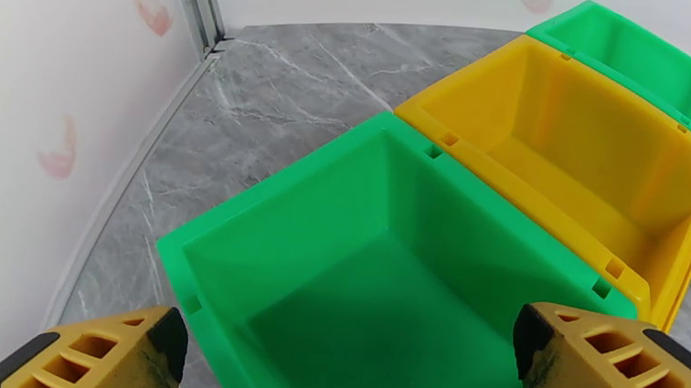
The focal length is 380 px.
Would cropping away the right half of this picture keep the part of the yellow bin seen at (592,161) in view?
no
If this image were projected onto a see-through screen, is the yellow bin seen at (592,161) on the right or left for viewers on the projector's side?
right
